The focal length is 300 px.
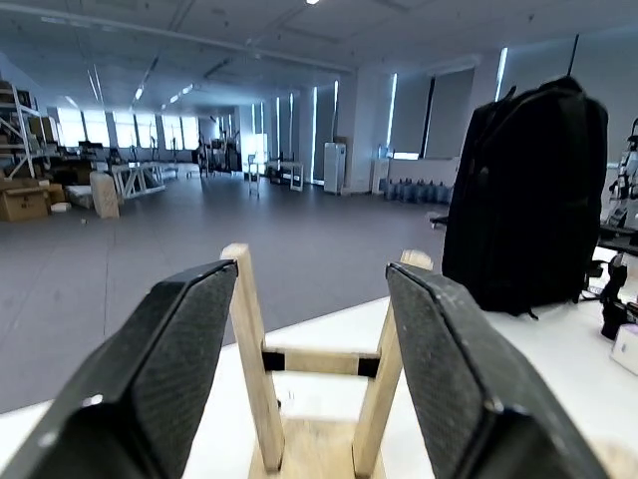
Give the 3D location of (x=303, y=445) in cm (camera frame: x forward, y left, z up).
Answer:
(34.2, 1.8, -21.4)

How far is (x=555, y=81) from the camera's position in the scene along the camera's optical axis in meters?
0.577

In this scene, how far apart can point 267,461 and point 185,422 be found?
29.0 centimetres

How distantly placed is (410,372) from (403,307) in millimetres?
17

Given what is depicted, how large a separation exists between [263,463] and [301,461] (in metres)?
0.041

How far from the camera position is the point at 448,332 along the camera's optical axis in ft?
0.202

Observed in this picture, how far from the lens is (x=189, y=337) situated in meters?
0.069

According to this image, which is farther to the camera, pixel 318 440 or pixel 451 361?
pixel 318 440

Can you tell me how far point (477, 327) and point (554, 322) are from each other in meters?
0.721

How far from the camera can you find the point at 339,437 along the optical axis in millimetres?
354

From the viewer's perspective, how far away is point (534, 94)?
0.531m

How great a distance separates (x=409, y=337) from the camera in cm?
8.2

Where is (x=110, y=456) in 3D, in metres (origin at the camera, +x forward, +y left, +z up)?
(0.048, 0.034, -0.032)

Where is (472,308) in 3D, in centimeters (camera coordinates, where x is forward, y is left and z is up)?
(6.6, -3.3, -1.2)

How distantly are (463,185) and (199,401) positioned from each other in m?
0.701

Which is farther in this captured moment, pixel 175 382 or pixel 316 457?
pixel 316 457

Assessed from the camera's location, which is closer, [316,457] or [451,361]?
[451,361]

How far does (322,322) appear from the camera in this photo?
583mm

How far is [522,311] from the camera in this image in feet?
2.141

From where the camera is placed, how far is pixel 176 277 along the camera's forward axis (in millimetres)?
77
